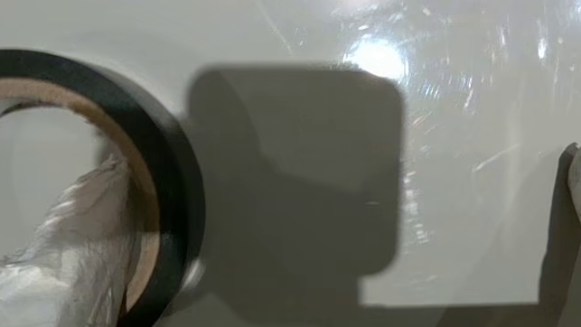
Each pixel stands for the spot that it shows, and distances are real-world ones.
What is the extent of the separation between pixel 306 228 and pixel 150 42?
7.2cm

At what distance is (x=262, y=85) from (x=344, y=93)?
24 mm

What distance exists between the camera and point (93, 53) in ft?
0.571

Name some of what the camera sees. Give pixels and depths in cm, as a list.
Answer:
- black tape roll (27, 64): 15.3 cm

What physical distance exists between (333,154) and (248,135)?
26mm

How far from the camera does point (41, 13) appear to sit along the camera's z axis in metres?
0.170

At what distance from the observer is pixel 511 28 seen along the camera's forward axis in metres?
0.167

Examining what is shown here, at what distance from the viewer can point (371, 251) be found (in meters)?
0.173

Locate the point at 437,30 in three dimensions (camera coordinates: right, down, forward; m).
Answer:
(0.043, -0.038, 0.169)

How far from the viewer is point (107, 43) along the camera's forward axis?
17.4 centimetres

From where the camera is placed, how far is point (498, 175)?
0.170 m

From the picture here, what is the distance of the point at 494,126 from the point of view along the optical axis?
0.169 meters

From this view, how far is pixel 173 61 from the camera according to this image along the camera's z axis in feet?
0.570

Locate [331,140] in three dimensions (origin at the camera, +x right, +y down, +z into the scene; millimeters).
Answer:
(12, -7, 172)

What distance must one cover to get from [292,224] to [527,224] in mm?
70
